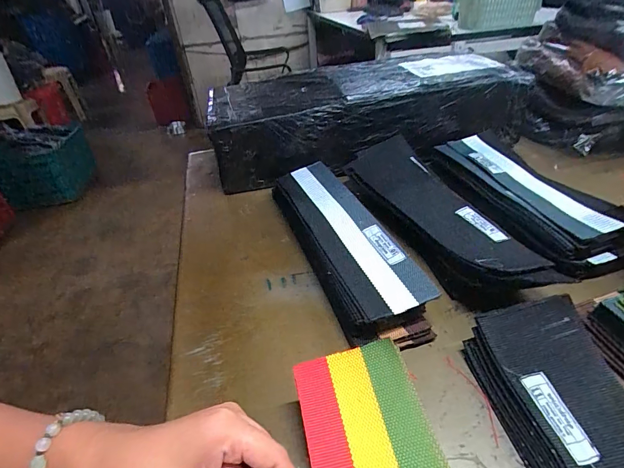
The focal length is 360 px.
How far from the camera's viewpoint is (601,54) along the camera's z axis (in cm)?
54.4

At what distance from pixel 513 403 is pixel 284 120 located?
436 millimetres

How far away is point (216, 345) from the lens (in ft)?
1.16

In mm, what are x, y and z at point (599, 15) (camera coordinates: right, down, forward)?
(453, -343, 564)

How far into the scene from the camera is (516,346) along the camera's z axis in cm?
29.2

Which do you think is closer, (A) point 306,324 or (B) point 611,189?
(A) point 306,324

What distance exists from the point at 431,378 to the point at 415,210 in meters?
0.19

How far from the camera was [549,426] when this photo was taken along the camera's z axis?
24.8 centimetres

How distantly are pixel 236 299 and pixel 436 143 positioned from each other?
40.1 centimetres

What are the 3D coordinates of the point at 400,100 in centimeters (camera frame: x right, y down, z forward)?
(13.2, -19.8, 53.2)

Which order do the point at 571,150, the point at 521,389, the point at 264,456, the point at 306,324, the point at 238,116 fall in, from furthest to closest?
the point at 571,150
the point at 238,116
the point at 306,324
the point at 521,389
the point at 264,456

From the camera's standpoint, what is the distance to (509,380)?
0.912 ft

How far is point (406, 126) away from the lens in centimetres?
55.1

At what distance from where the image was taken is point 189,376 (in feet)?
1.07

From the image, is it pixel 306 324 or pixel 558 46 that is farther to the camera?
pixel 558 46

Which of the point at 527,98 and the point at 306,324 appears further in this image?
the point at 527,98

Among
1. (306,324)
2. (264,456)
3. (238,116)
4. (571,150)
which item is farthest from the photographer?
(571,150)

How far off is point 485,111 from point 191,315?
0.53 m

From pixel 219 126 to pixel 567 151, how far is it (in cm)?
58.1

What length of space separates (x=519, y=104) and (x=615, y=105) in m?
0.12

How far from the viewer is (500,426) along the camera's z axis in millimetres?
276

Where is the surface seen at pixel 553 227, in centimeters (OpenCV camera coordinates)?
(26.2, -0.7, 38.9)

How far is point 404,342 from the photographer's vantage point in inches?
13.09
